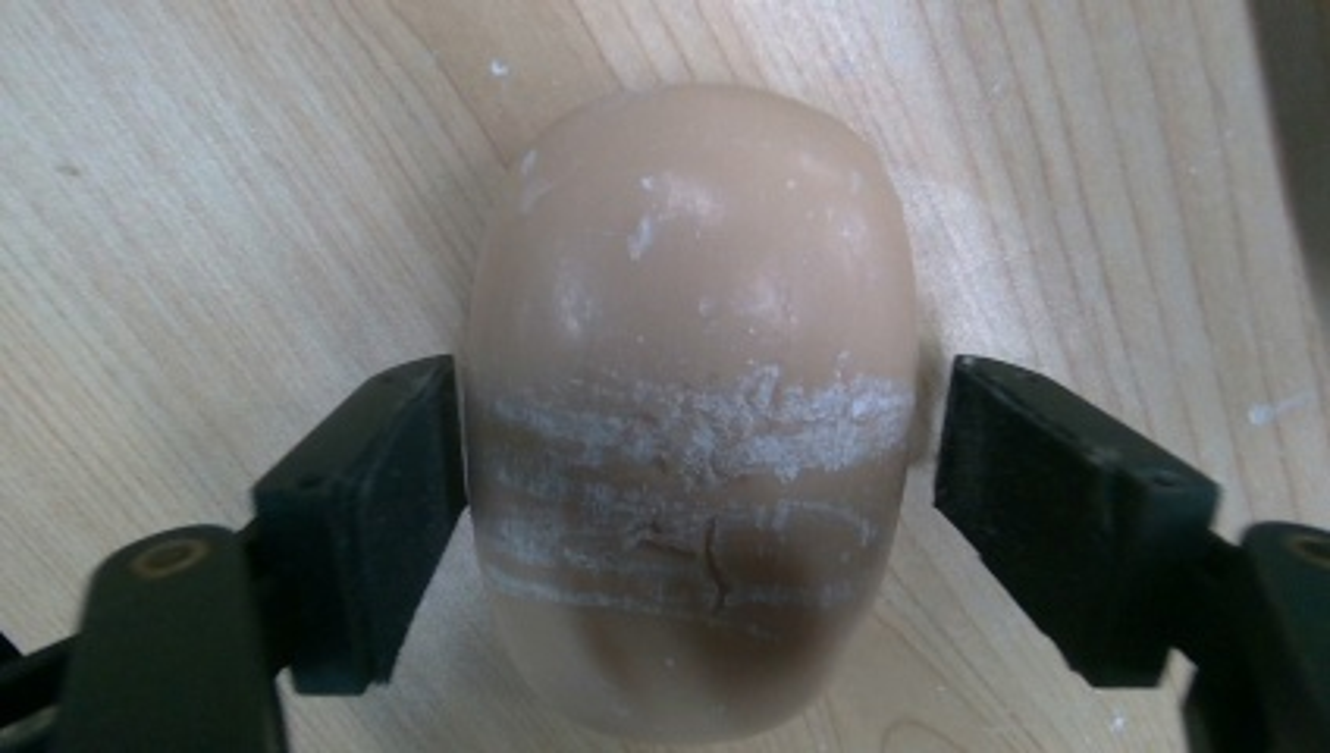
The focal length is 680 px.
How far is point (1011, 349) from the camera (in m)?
0.103
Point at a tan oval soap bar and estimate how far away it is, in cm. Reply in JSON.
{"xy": [691, 315], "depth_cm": 6.8}
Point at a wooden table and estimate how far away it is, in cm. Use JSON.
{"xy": [189, 189], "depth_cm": 9.7}
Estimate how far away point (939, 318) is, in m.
0.101
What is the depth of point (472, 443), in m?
0.080
